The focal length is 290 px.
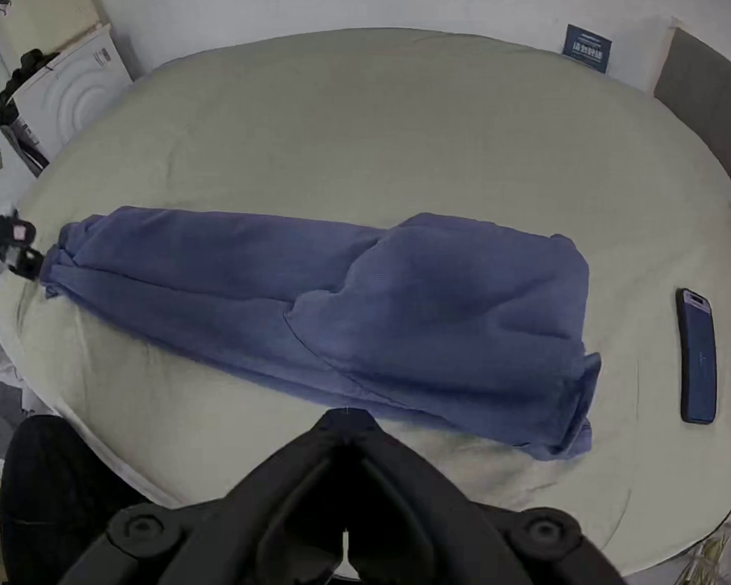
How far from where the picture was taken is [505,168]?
29.0 centimetres

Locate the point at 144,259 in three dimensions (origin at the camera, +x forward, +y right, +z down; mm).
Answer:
(245, -230, -33)

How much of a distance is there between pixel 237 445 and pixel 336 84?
531mm

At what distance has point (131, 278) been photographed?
0.795 ft

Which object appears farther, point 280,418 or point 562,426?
point 280,418

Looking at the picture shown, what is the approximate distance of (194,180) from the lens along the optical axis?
31.6cm

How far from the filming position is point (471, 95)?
381 mm

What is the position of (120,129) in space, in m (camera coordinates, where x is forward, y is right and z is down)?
(0.479, -0.617, -0.409)

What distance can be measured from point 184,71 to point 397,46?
73.2 cm

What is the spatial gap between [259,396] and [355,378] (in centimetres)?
7.6

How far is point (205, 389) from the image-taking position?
203mm

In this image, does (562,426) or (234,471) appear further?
(234,471)

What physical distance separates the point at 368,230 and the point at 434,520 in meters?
0.22

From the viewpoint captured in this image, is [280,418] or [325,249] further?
[325,249]

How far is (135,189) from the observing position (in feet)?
1.07

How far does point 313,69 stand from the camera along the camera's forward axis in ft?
1.56

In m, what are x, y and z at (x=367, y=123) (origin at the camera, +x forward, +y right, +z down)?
(0.344, 0.004, -0.224)

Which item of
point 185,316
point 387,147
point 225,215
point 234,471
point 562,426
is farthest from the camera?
point 387,147

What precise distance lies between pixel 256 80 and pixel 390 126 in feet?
1.25

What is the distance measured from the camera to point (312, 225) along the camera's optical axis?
24.8 centimetres

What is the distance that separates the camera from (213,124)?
38.9 centimetres

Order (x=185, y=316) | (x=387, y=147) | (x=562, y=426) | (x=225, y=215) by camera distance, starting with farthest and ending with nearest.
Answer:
1. (x=387, y=147)
2. (x=225, y=215)
3. (x=185, y=316)
4. (x=562, y=426)

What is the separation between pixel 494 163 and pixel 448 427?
11.06 inches
